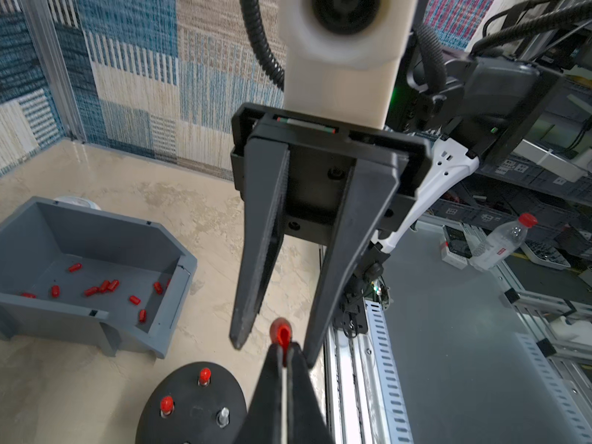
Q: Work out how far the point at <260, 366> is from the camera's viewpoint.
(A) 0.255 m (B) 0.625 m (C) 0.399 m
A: C
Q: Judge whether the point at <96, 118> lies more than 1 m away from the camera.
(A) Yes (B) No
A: B
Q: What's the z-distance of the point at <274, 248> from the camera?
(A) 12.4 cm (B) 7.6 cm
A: A
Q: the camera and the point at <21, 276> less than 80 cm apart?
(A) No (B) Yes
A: B
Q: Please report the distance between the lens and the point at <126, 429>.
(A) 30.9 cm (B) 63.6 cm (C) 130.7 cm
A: A
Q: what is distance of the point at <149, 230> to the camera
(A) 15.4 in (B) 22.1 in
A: A
